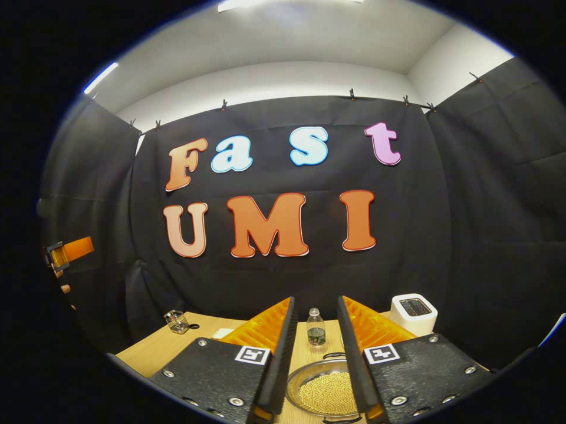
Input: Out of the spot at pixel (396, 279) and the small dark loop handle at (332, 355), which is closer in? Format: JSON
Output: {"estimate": "small dark loop handle at (332, 355)"}
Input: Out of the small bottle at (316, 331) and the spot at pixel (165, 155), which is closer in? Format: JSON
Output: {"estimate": "small bottle at (316, 331)"}
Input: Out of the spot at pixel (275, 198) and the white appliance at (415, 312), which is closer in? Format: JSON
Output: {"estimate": "white appliance at (415, 312)"}
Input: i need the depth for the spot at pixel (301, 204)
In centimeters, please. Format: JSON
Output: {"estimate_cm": 85.8}
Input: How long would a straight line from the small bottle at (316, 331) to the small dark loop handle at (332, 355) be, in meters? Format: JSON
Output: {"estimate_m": 0.148}
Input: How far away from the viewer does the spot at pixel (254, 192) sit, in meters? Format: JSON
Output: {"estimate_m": 0.891}
